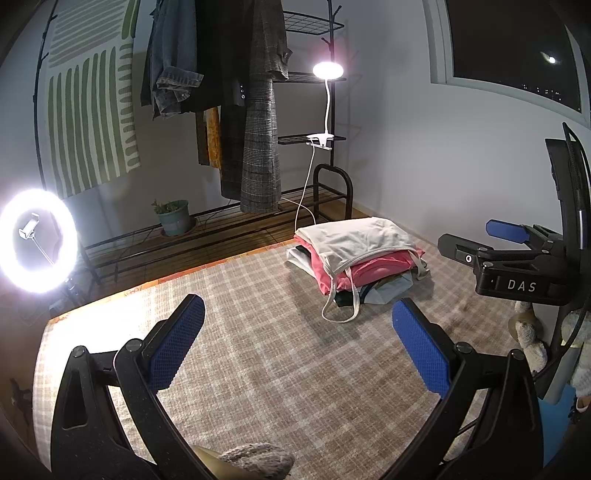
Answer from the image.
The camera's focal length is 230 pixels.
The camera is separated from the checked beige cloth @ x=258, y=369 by 31 cm.
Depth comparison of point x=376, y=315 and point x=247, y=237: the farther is point x=247, y=237.
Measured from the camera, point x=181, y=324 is 8 cm away.
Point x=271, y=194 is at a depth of 78 cm.
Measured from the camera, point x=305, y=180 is 176 cm away.
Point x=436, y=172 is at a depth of 95 cm.
